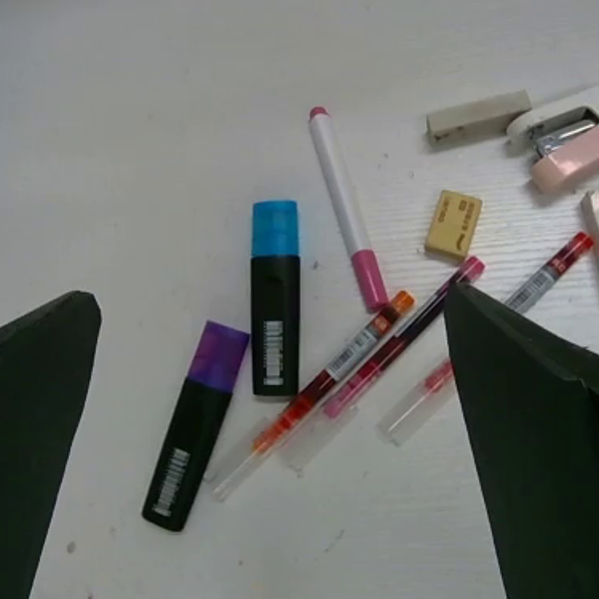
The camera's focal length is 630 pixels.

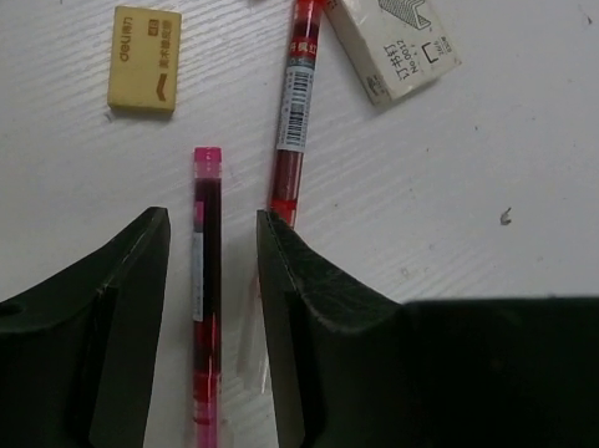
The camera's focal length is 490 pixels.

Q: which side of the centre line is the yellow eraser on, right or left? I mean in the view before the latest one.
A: right
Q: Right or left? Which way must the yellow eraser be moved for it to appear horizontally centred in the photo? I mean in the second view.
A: right
